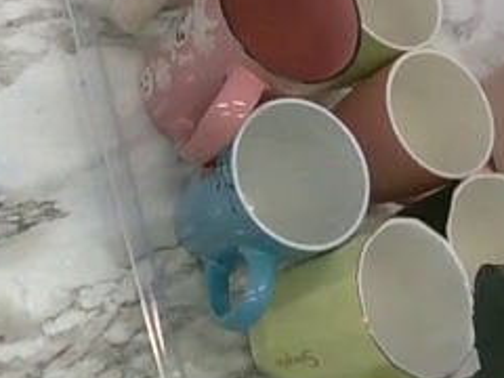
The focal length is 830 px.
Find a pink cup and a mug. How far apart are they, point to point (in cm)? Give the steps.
Pink cup: pixel (274, 26), depth ≈ 43.7 cm
Mug: pixel (284, 198), depth ≈ 44.0 cm
Offset in the image plane ≈ 9.2 cm
Depth offset = 44.0 − 43.7 = 0.3 cm
Straight-line distance = √(offset in the image plane² + depth offset²) = √(9.2² + 0.3²) = 9.2 cm
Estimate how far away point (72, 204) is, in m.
0.467
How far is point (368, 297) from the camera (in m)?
0.412
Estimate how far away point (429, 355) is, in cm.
41.2
